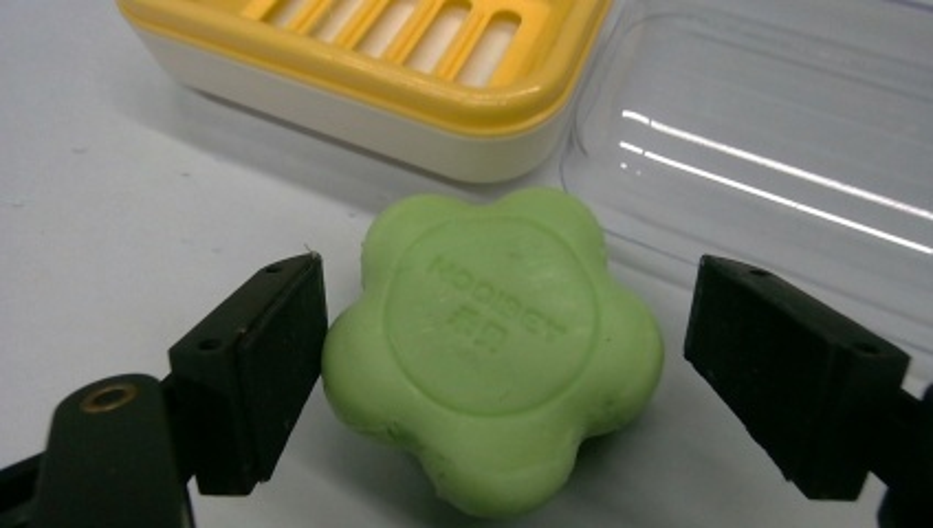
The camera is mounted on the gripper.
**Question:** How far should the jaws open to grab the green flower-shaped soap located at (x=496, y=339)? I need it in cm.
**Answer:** 5.7

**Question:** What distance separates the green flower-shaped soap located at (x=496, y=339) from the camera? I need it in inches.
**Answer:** 3.3

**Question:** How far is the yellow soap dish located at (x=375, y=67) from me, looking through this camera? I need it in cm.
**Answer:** 11.0

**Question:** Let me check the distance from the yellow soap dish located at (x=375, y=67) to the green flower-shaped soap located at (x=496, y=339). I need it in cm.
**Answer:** 6.9

